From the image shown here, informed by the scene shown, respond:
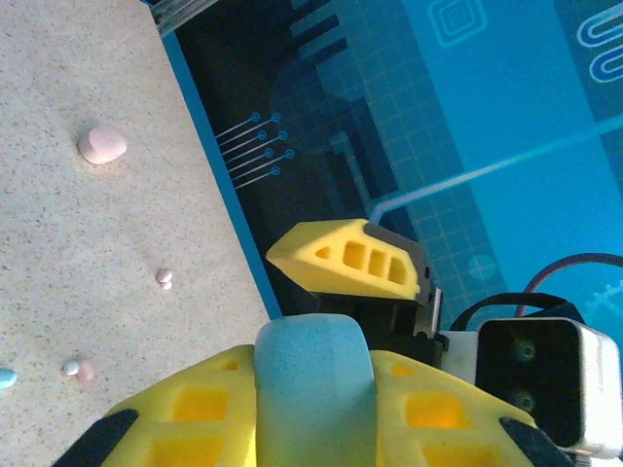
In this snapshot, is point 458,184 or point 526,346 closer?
point 526,346

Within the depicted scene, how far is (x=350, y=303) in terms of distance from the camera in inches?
7.84

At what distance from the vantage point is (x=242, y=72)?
2.364ft

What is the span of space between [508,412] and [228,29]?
2.613 ft

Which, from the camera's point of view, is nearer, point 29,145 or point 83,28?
point 29,145

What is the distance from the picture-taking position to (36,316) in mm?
343

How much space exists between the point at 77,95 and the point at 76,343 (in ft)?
1.003

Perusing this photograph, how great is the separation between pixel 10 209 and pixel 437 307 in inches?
15.30

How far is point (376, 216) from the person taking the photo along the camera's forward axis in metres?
0.680

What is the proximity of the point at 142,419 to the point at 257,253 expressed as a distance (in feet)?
2.305

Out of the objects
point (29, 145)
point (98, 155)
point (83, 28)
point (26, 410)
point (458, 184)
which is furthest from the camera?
point (458, 184)

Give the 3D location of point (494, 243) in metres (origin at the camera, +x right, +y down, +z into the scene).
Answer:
(0.304, 0.018, 0.624)

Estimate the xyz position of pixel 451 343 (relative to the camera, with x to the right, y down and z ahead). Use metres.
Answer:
(0.068, 0.054, 0.184)

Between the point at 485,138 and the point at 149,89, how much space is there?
1.790 ft

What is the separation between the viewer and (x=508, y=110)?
1.932 feet

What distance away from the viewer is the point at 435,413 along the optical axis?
7.3 centimetres

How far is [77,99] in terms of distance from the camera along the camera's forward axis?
1.535 ft

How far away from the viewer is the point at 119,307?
42.3 cm

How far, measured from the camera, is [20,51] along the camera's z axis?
16.53 inches

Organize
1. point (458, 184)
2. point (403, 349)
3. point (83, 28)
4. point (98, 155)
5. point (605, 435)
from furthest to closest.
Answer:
point (458, 184) → point (83, 28) → point (98, 155) → point (403, 349) → point (605, 435)

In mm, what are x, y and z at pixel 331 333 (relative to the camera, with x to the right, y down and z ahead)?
(4, 22, 84)

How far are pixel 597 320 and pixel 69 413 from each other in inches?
28.35

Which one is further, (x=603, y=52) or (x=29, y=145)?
(x=603, y=52)
